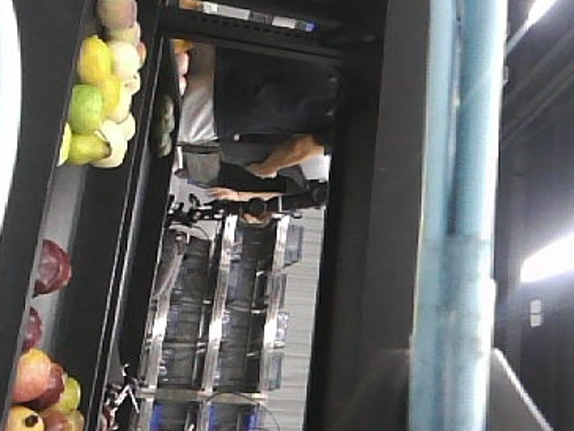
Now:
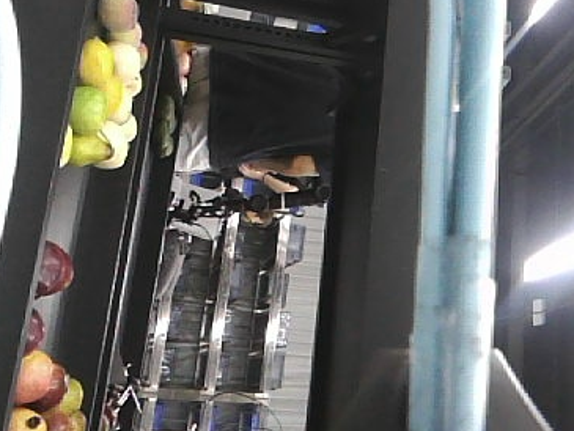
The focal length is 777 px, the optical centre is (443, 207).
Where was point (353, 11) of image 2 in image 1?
[352, 11]
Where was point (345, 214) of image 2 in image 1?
[342, 215]
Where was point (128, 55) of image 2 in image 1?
[126, 54]
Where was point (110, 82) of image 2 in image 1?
[109, 81]
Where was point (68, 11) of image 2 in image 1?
[67, 9]
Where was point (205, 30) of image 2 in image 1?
[203, 29]
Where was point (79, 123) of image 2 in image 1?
[77, 122]
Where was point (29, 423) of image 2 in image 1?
[26, 422]
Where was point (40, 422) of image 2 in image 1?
[37, 421]
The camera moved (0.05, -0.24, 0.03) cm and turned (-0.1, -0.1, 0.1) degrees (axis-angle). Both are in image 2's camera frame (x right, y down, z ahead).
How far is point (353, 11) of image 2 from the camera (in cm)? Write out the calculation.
Same point in image 1: (352, 11)
Lens distortion: small
Without the rotation = (352, 11) rotated by (0.1, 0.1, -0.1) degrees = (353, 10)
Disparity in y = 10 − 11 = -1 px, too small to triangulate
Estimated depth ≈ 195.5 cm
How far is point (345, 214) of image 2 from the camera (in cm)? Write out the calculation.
Same point in image 1: (342, 215)
Lens distortion: small
Without the rotation = (342, 215) rotated by (0.1, 0.1, -0.1) degrees = (343, 214)
Disparity in x = 343 − 345 = -2 px, too small to triangulate
Estimated depth ≈ 204.3 cm
